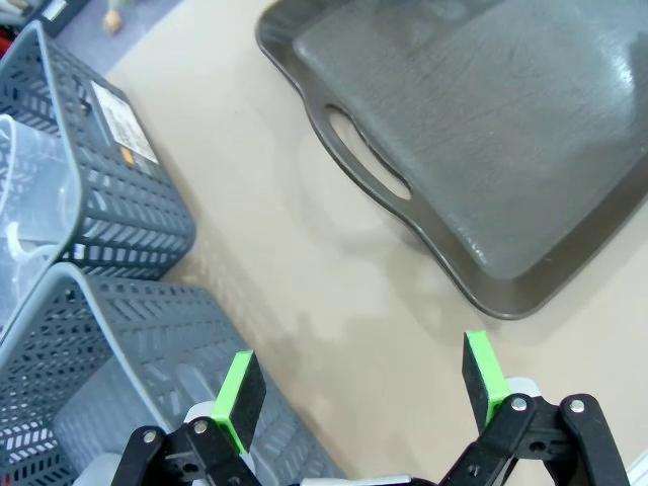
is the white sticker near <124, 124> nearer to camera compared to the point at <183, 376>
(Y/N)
N.
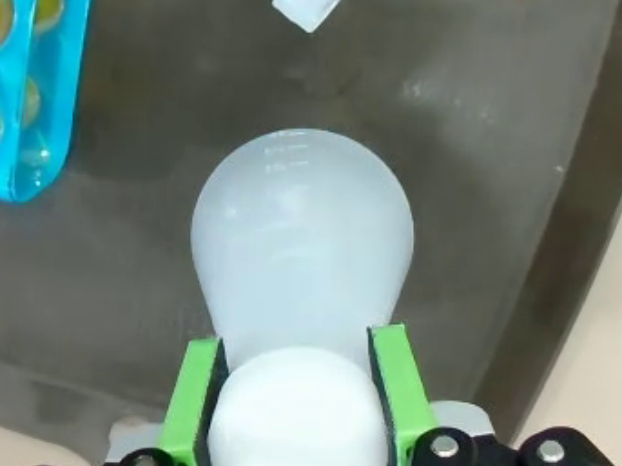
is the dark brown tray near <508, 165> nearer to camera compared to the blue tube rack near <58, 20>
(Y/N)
N.
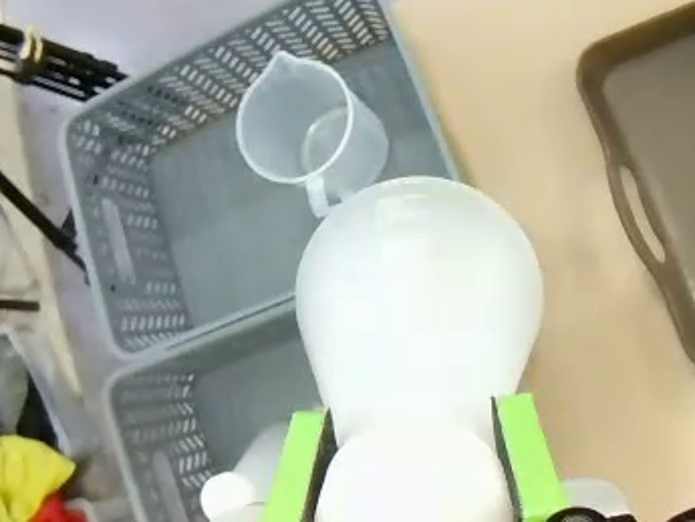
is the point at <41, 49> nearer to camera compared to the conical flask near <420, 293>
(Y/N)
N.
